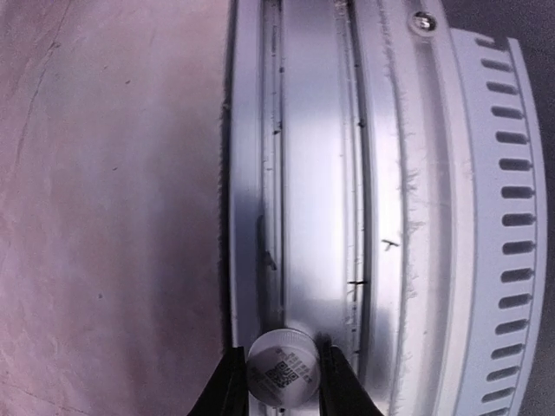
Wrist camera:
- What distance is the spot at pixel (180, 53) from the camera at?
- About 108 millimetres.
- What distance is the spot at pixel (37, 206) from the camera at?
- About 110 millimetres.
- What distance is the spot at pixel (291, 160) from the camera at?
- About 103 millimetres.
